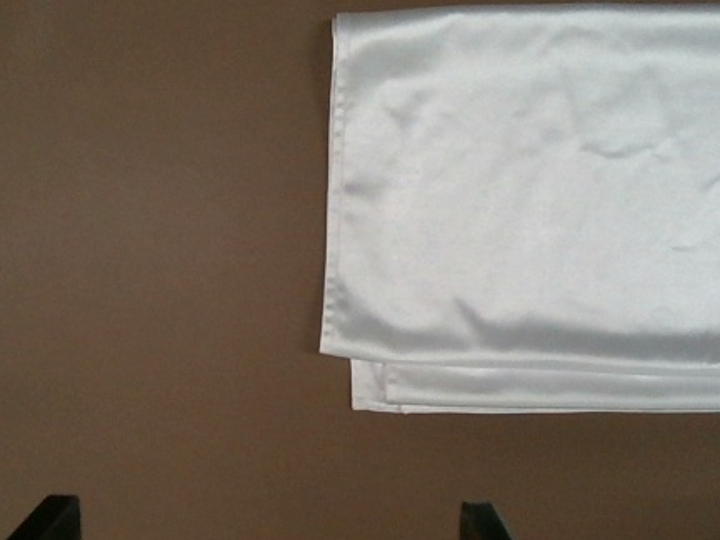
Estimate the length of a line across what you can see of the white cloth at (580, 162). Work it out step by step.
True size ≈ 35.8 cm
Edge pixels: (580, 5), (580, 410)
Size in pixels = 410 - 5 = 405 px
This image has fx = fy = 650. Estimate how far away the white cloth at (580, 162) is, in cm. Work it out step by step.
Distance = focal length × true size / size in pixels = 650 × 35.8 / 405 = 57.5 cm
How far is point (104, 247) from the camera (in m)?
0.602
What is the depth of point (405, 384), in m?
0.580
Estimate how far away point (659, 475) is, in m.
0.580
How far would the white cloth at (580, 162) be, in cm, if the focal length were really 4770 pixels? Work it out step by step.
Distance = focal length × true size / size in pixels = 4770 × 35.8 / 405 = 421.6 cm
